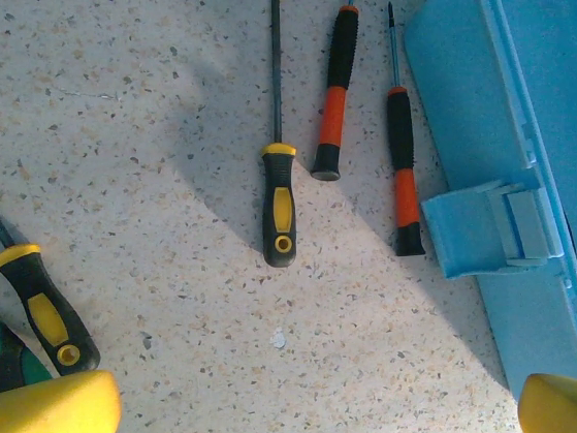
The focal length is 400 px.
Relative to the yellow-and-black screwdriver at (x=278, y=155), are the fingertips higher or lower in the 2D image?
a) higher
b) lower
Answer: b
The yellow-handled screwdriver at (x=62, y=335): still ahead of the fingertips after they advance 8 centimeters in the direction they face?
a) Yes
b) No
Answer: b
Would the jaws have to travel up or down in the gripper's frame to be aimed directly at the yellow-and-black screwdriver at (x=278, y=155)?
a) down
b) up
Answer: b
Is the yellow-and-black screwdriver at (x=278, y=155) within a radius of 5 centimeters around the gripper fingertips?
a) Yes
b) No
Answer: b
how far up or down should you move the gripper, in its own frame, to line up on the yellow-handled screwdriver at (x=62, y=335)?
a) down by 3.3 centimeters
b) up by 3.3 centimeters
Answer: a
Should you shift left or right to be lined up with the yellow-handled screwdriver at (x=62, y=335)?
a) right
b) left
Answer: b
